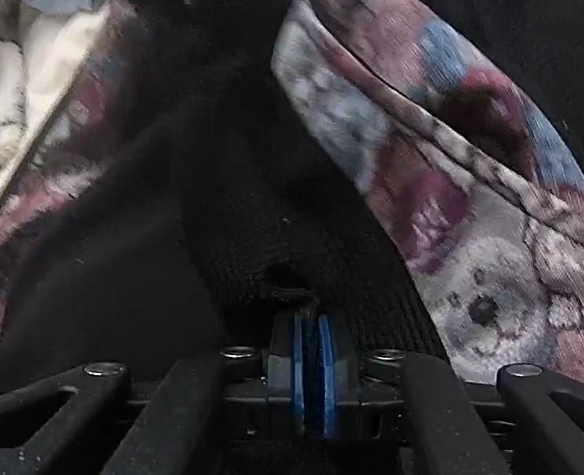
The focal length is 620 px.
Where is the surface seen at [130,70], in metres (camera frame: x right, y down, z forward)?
(-0.089, -0.090, 0.328)

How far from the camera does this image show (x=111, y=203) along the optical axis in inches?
11.64

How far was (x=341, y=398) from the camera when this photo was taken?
0.099 meters

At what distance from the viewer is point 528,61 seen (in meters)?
0.186

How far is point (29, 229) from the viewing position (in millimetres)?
369

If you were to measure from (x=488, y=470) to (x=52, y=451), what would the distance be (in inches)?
1.97

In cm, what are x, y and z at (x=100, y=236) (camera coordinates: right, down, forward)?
(-9.3, 0.1, 29.7)

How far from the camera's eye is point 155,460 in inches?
2.68

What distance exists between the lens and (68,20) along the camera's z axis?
481 mm

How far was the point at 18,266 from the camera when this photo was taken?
14.37 inches

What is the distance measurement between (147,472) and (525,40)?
0.179m

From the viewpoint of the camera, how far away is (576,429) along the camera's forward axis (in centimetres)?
7.1

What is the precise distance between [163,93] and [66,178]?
0.094 meters

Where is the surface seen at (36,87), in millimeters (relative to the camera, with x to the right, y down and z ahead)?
(-206, -116, 462)

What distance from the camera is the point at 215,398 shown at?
0.294 ft
